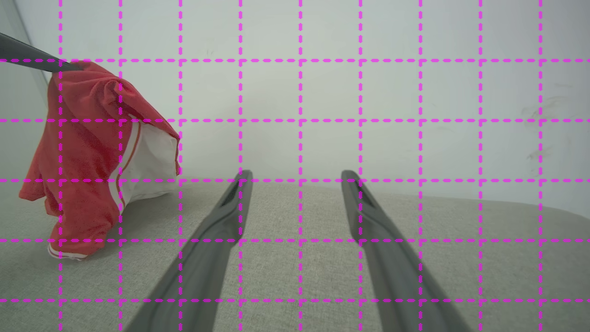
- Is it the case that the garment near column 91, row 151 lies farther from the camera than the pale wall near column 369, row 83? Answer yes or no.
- no
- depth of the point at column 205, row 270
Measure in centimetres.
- 6.7 centimetres
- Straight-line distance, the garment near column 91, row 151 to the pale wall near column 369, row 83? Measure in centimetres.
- 49.6 centimetres
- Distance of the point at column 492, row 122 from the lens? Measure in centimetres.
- 46.1 centimetres
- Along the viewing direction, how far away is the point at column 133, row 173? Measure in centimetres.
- 29.3 centimetres
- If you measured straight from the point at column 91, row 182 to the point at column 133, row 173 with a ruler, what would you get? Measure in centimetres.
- 4.7 centimetres
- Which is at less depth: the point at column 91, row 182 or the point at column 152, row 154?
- the point at column 91, row 182
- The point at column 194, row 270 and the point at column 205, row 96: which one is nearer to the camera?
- the point at column 194, row 270
